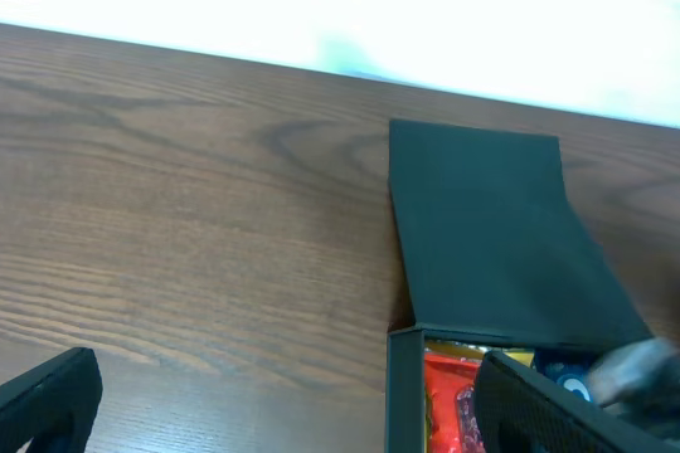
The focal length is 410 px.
How far to go forward till I'm level with the lid near (511, 281), in cm? Leave out the unit.
Answer:
23.7
The lid near (511, 281) sideways from the fingers: how far, in cm? Leave out the unit. Use signs: + is right.
Answer:
20.5
